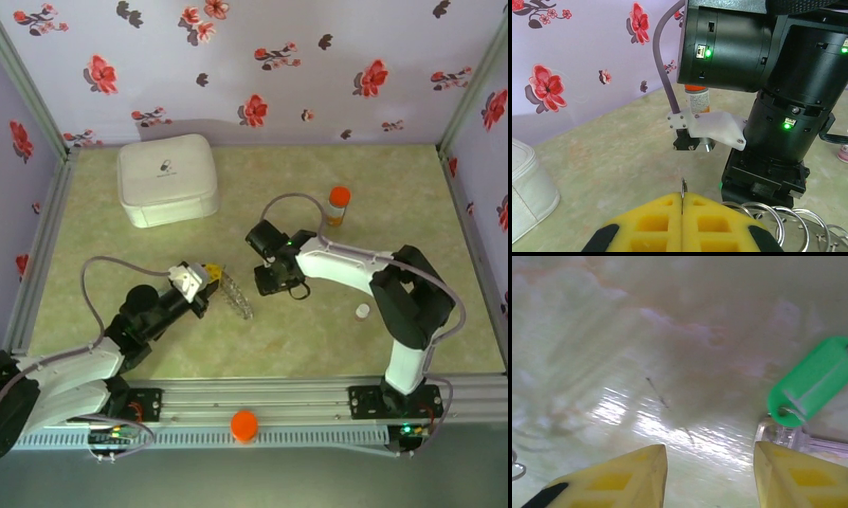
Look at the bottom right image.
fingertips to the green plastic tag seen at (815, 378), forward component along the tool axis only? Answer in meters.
0.023
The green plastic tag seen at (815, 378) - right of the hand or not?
Yes.
